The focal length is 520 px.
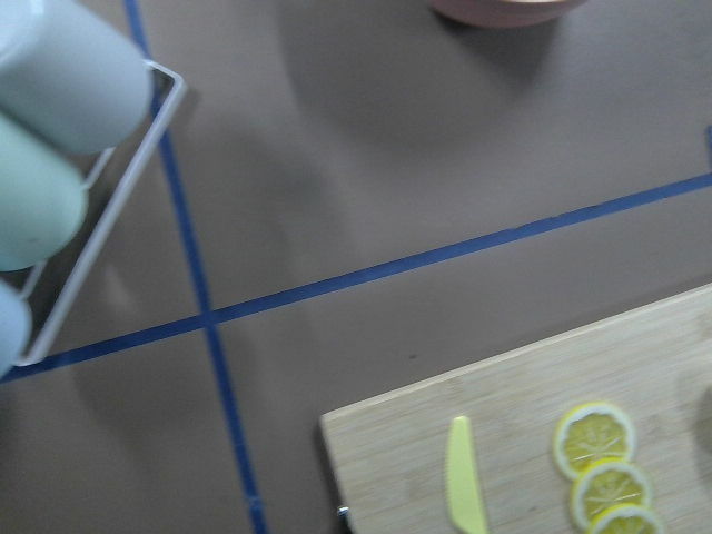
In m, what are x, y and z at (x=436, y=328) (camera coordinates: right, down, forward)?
(0.059, 0.044, 0.384)

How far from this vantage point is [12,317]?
0.934ft

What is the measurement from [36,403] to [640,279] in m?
0.452

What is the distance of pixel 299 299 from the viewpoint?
38.1cm

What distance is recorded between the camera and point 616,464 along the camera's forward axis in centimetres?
36.4

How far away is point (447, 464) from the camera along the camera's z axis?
14.29 inches

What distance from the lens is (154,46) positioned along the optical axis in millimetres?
386

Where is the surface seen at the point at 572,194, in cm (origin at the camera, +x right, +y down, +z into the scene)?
(16.4, -5.8, 39.3)

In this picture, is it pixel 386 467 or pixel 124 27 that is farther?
pixel 124 27

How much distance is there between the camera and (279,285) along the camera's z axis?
1.250 ft

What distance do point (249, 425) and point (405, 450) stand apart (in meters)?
0.113

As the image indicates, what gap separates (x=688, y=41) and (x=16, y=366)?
0.562 metres

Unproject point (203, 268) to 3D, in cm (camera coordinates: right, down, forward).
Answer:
(-11.2, -0.1, 37.9)

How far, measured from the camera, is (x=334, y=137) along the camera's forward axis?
38.8 cm

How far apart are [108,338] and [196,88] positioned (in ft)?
0.639

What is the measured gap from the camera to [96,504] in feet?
1.197

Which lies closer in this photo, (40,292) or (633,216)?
(40,292)

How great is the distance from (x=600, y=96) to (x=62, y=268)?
42.0cm

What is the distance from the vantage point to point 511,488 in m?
0.365

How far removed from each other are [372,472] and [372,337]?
0.094 m
